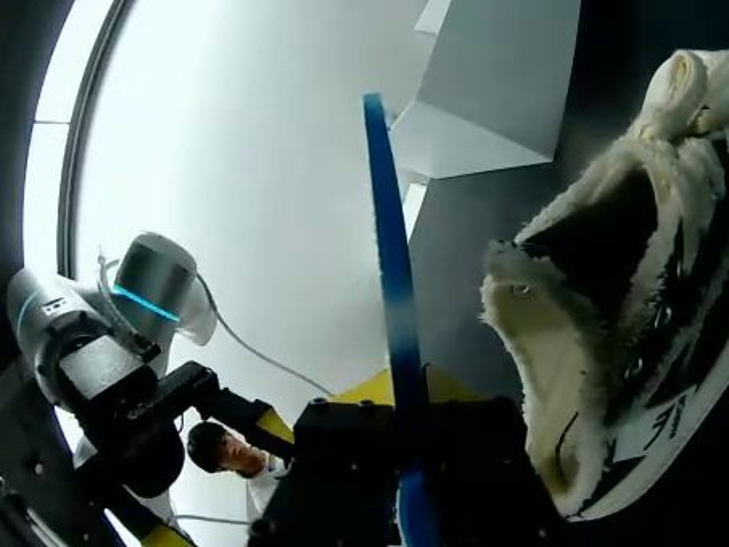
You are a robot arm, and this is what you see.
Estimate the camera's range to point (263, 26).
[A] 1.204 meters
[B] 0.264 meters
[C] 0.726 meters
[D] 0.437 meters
[A] 1.204 meters

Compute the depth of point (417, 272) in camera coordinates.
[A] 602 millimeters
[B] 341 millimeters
[A] 602 millimeters

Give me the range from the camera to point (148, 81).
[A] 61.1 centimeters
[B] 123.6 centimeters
[B] 123.6 centimeters

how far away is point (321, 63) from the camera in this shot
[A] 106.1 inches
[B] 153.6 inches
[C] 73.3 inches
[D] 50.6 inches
[D] 50.6 inches

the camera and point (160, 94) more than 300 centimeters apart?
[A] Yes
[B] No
[B] No

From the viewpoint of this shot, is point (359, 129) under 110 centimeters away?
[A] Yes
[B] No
[B] No

